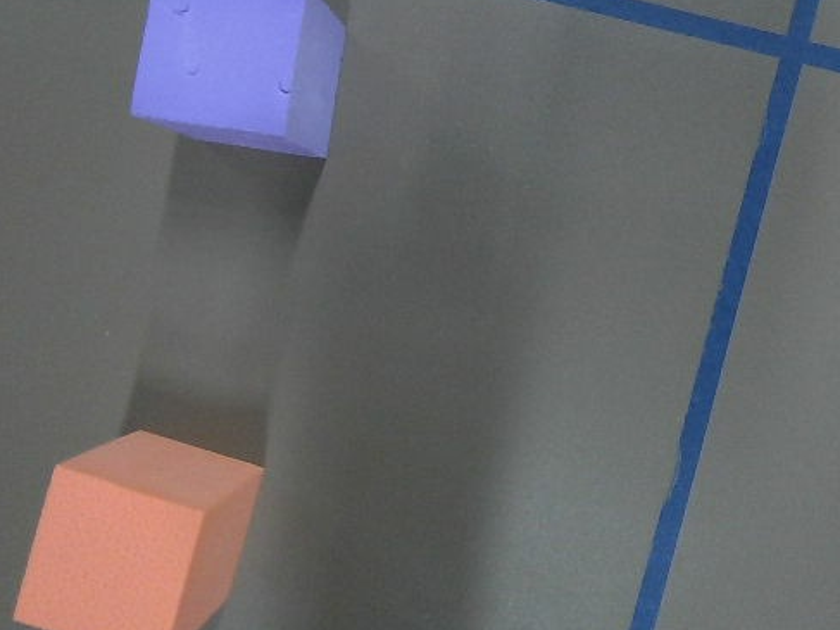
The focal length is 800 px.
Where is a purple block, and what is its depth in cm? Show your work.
Pixel: (240, 61)
Edge pixels: (144, 44), (338, 74)
Apparent size = sqrt((338 - 144)^2 + (74 - 44)^2) = 196 px
Physical size ≈ 8.0 cm
Depth = focal length * physical size / apparent size = 800 * 8.0 / 196 = 32.7 cm
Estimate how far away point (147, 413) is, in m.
0.360
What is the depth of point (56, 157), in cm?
36.6
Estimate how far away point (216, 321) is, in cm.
36.0
